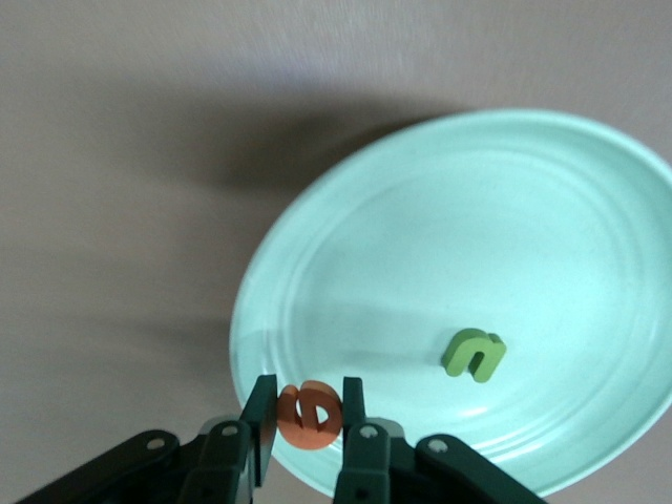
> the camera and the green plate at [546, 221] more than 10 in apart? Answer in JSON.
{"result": false}
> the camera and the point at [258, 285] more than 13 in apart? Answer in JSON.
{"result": false}
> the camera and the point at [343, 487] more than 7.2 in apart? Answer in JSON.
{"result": false}
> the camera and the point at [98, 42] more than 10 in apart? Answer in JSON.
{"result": false}
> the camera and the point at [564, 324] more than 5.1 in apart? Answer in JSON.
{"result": true}
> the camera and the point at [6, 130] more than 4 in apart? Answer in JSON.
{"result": true}
